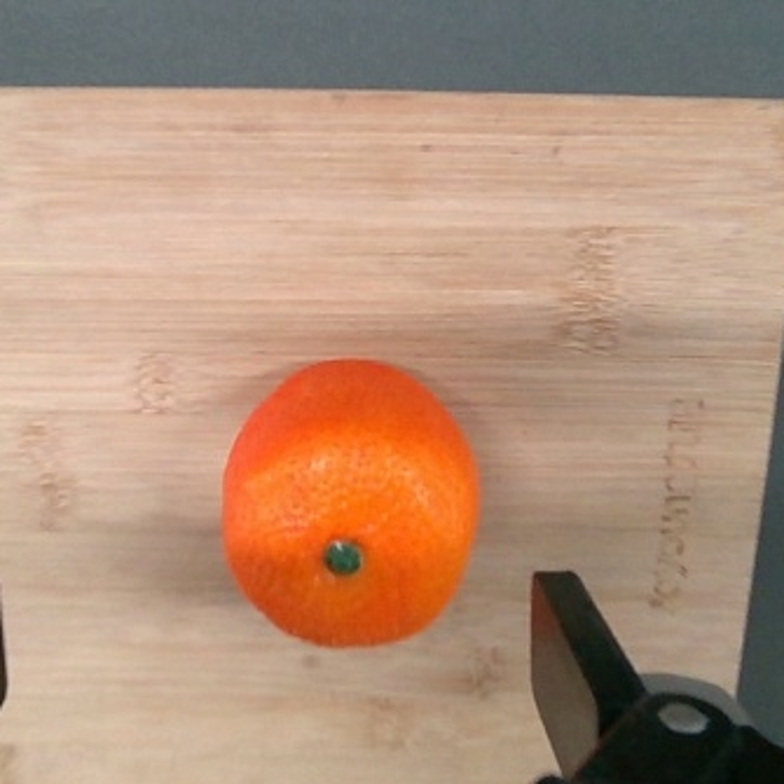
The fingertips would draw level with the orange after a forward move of 0.043 metres.
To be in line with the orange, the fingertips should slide 0.015 metres right.
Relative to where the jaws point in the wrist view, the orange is 0.015 metres up.
